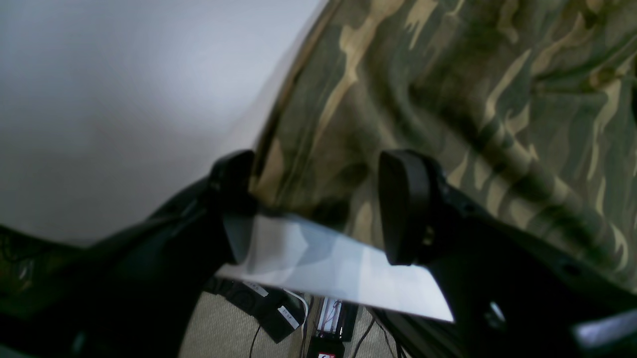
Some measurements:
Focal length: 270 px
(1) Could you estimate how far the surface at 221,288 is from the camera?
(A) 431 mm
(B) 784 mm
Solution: (B)
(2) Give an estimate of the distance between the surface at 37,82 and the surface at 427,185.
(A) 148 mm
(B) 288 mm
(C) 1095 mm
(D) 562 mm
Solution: (A)
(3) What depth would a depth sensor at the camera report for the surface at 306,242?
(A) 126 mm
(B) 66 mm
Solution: (A)
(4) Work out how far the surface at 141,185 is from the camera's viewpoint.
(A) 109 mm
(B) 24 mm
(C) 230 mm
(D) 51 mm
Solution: (A)
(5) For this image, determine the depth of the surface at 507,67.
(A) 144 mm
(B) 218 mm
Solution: (A)
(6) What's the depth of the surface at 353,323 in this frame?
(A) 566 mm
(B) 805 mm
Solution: (B)
